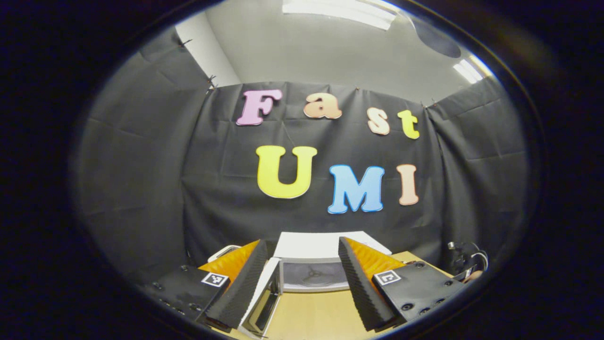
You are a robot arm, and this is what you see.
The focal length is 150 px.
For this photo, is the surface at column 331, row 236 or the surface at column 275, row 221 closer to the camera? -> the surface at column 331, row 236
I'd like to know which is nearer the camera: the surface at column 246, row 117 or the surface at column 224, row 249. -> the surface at column 224, row 249
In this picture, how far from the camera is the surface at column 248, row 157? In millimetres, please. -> about 837 mm
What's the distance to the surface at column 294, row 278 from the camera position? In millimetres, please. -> about 534 mm
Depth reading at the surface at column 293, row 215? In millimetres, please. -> about 803 mm
